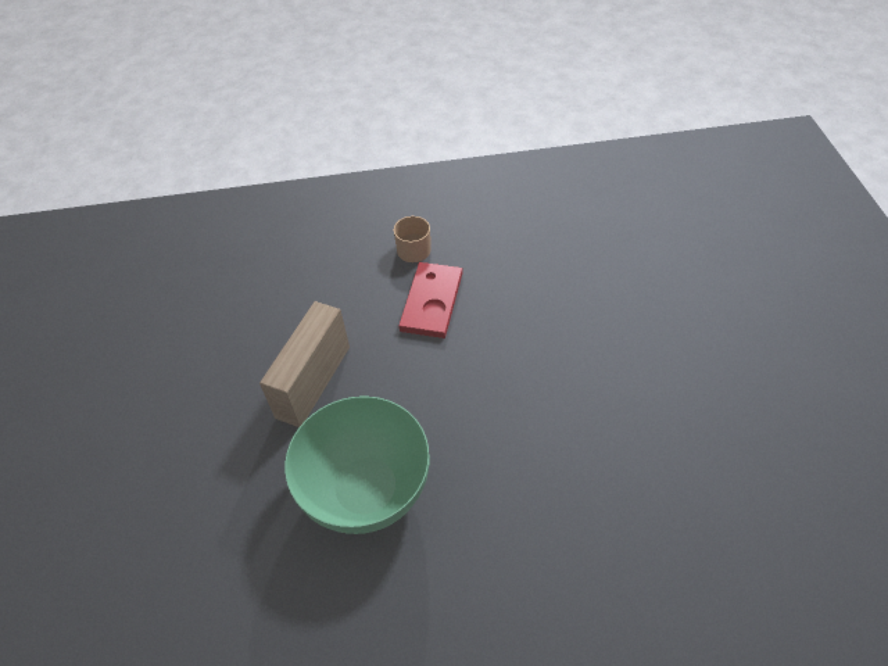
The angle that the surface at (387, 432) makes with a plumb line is 38 degrees.
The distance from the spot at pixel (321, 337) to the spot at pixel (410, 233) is 21.3 centimeters.
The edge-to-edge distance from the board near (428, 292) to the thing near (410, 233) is 0.9 centimeters.
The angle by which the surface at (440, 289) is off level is 0 degrees.
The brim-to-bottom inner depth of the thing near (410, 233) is 2.7 centimeters.
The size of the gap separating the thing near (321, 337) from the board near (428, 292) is 5.5 centimeters.
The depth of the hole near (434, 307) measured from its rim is 0.5 centimeters.
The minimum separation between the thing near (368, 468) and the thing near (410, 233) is 21.8 centimeters.
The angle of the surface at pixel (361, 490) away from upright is 90 degrees.
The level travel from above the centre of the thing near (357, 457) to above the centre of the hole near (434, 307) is 21.0 centimeters.
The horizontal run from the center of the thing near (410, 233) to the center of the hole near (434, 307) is 9.9 centimeters.
